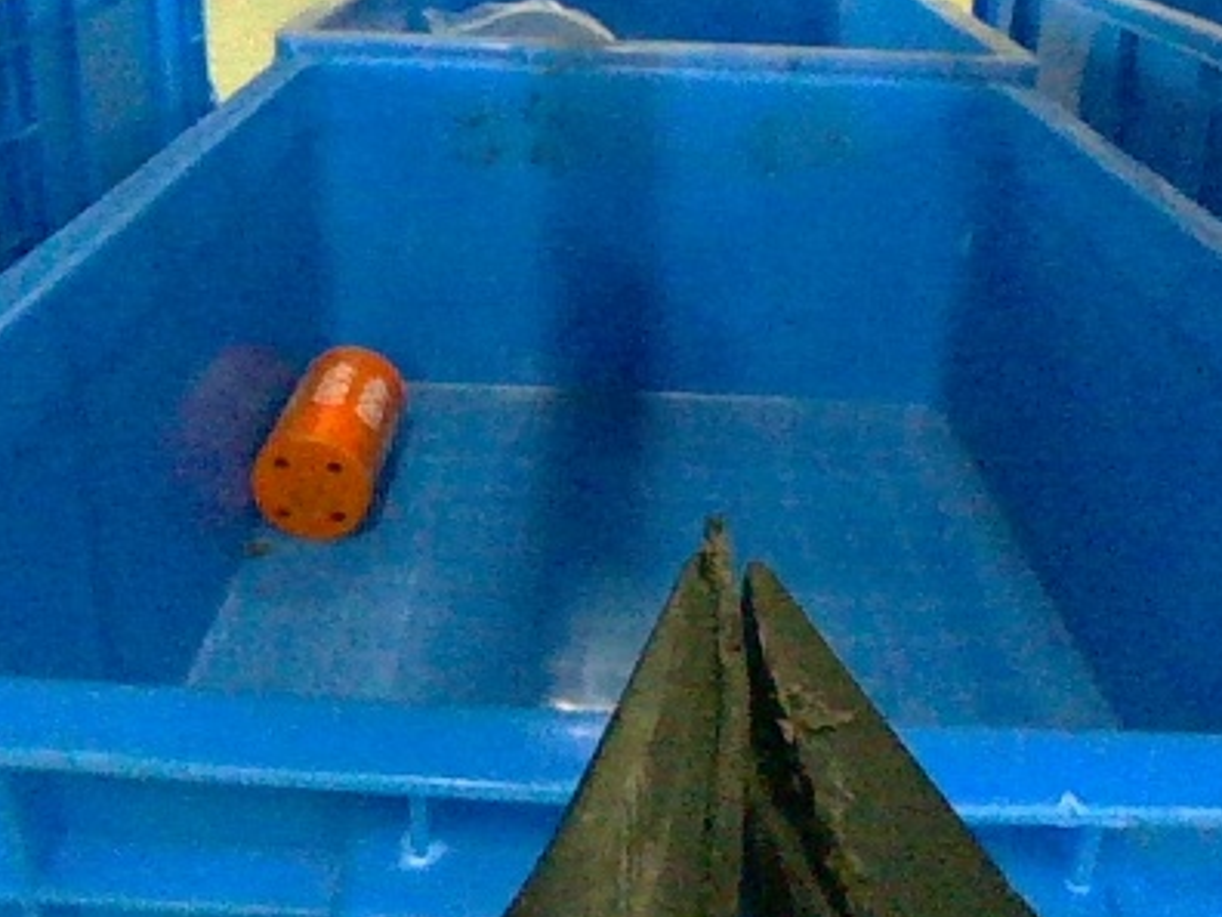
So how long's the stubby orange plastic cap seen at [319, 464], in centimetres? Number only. 8.1
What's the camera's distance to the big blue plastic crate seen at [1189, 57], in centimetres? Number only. 62.2
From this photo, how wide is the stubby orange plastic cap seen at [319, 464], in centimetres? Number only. 4.2
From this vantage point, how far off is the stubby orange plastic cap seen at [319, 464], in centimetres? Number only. 45.4
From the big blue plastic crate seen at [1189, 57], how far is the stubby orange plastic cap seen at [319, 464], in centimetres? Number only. 47.4
